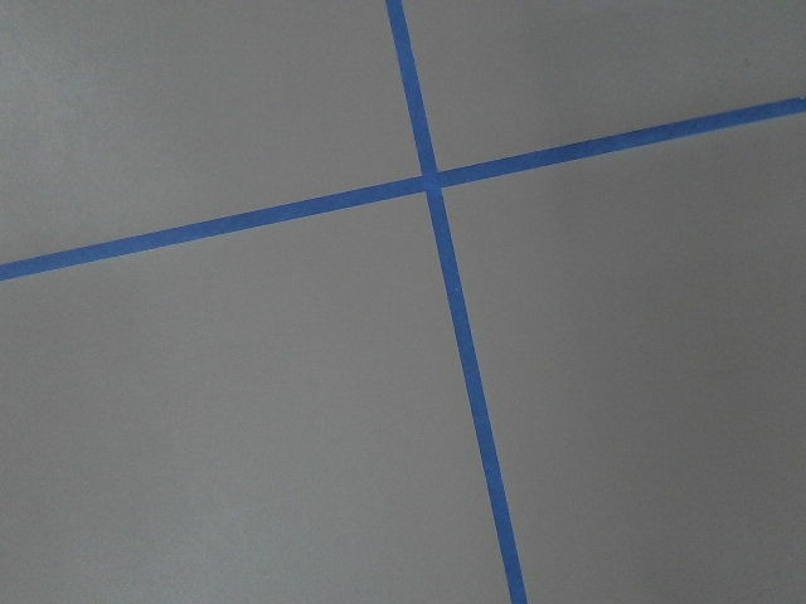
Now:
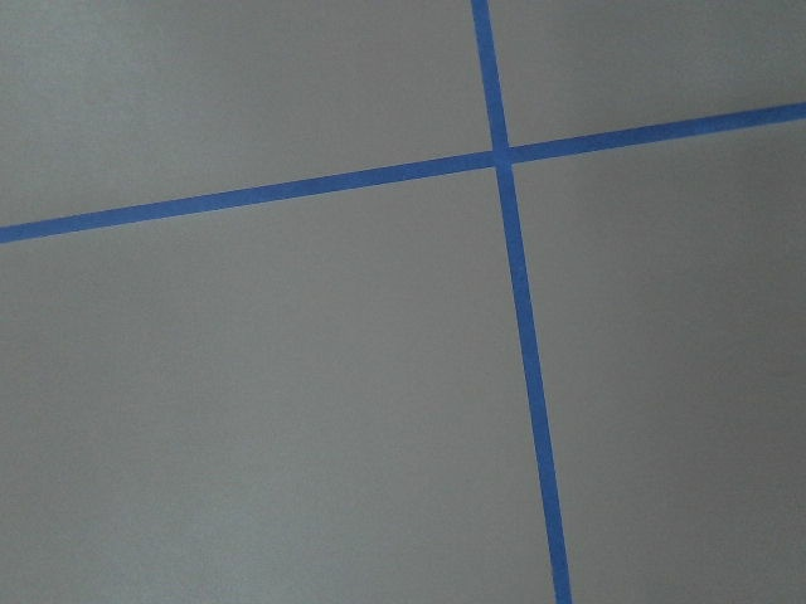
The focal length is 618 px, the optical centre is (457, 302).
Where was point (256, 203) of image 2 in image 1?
[191, 240]
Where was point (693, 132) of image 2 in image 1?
[612, 147]
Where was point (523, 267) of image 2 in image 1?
[458, 287]
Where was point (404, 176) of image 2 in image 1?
[337, 206]
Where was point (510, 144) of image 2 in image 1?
[439, 168]
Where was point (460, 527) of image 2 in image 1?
[414, 543]
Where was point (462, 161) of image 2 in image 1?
[392, 188]
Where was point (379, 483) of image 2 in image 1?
[333, 507]
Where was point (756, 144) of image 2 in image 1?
[671, 155]
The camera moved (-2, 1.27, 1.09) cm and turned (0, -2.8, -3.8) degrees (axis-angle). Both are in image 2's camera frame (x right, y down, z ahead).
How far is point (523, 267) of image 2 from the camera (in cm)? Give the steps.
Match in image 1: (458, 287)
Lens distortion: small
Corrected for the turn = (458, 287) rotated by (0, 2.8, 3.8) degrees = (489, 288)
Parallax in x = 489 - 523 = -34 px
Pixels from centre = 489 - 457 = 32 px
Depth = (focal length × move right - pixels from centre × move ahead) / parallax = (618 × (-2) - 32 × 1.09) / (-34) = (-1236 - 34.88) / (-34) = -1270.88 / (-34) = 37.4 cm
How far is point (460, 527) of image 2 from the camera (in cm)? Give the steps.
Match in image 1: (414, 543)
Lens distortion: small
Corrected for the turn = (414, 543) rotated by (0, 2.8, 3.8) degrees = (428, 540)
Parallax in x = 428 - 460 = -32 px
Pixels from centre = 428 - 457 = -29 px
Depth = (focal length × move right - pixels from centre × move ahead) / parallax = (618 × (-2) - (-29) × 1.09) / (-32) = (-1236 - (-31.61)) / (-32) = -1204.39 / (-32) = 37.6 cm
